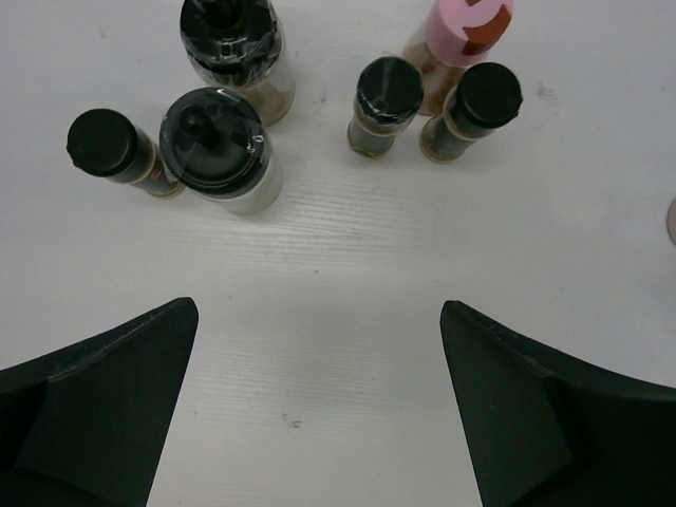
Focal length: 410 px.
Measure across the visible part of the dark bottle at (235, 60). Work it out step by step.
Physical span ≈ 5.9 cm
Edge pixels: (196, 69), (287, 50)
Span in pixels = √((287 - 196)² + (69 - 50)²) = 93 px
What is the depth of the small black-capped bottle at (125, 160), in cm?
25.0
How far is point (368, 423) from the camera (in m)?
0.347
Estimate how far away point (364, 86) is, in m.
0.245
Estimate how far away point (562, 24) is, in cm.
35.6
